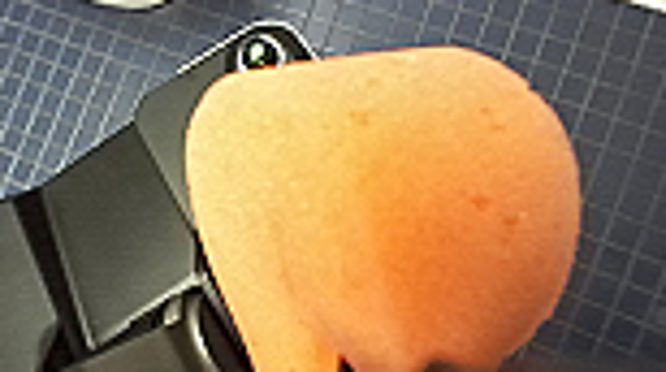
(1) Which of these is closer to the viewer: the spot at pixel (127, 166) or the spot at pixel (2, 71)?
Solution: the spot at pixel (127, 166)
(2) How far away does the spot at pixel (646, 309) sit from the point where this was shot?
Solution: approximately 65.5 cm
(3) depth of the spot at pixel (655, 322) relative to the spot at pixel (15, 235), how much more
Solution: approximately 20.8 cm
(4) If you stretched a string from the spot at pixel (2, 71) straight to the spot at pixel (62, 153), how long would it be?
Solution: approximately 22.9 cm
(5) Say the depth of the spot at pixel (62, 153).
Solution: approximately 73.1 cm
